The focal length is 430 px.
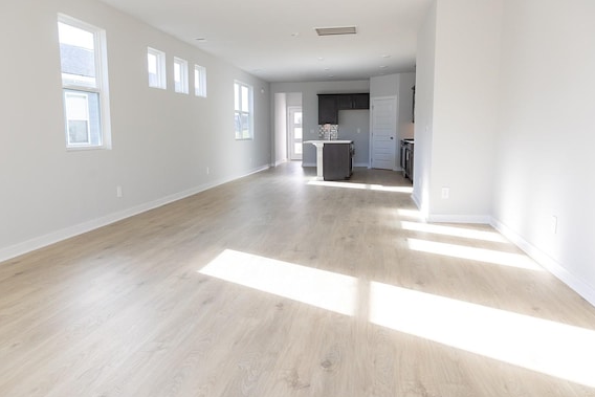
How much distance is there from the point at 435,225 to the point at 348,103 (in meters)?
8.31

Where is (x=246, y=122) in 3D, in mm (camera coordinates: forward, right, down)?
(10736, -1269, -1907)

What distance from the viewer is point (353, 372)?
1.96 m

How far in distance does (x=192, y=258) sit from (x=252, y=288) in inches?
36.6

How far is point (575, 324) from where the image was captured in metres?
2.47

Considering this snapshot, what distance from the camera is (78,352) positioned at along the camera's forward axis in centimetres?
210

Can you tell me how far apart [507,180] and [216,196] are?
14.5ft

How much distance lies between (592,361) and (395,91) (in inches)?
406

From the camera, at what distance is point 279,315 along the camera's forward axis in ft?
8.37

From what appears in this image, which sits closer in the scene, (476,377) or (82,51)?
(476,377)

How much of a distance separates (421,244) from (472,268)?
0.75m

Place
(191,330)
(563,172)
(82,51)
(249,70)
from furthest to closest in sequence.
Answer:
1. (249,70)
2. (82,51)
3. (563,172)
4. (191,330)

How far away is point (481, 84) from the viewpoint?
4815 millimetres

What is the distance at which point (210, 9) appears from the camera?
5225mm

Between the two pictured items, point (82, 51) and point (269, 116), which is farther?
point (269, 116)

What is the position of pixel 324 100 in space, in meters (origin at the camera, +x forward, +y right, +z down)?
(12.77, 0.78, -2.91)

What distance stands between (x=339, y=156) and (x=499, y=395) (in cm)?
783

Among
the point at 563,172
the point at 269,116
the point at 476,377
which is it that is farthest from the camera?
the point at 269,116

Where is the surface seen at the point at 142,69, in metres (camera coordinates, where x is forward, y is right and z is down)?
(5.75, -2.09, -1.74)

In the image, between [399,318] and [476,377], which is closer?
[476,377]

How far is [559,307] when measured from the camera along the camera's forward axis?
271 cm

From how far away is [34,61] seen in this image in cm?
388

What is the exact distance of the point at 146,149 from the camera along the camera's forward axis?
5.92 meters
